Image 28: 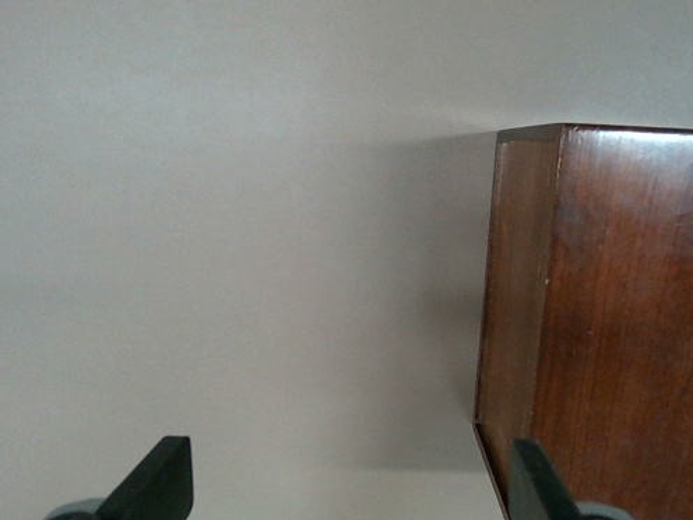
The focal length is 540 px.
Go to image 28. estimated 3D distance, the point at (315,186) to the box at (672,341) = 37.9 centimeters
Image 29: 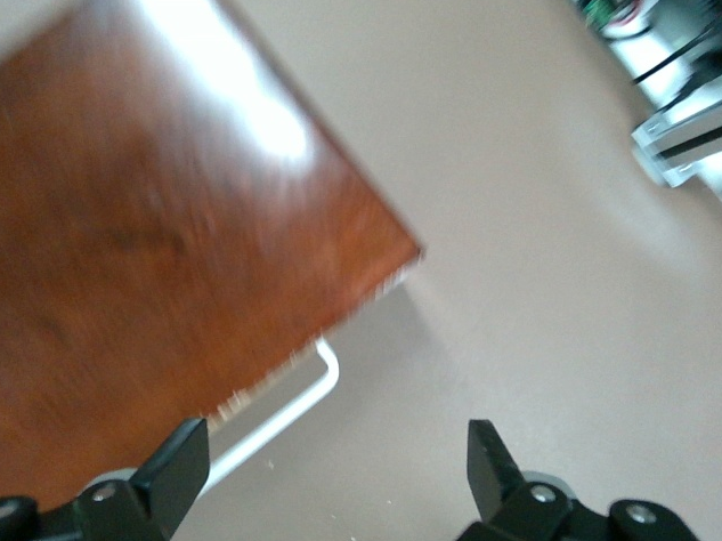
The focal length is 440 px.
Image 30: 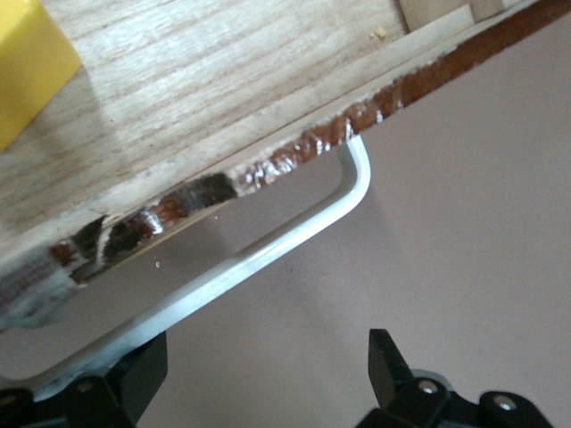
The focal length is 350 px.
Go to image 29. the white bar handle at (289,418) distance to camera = 47.4 centimeters
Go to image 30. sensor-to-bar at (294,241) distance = 14.7 centimeters
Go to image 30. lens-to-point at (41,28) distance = 12.6 centimeters
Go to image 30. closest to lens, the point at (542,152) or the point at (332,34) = The point at (332,34)
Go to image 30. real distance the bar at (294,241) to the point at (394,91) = 7.0 centimeters
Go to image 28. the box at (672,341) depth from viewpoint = 39.5 centimeters
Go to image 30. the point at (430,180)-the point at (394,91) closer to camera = The point at (394,91)
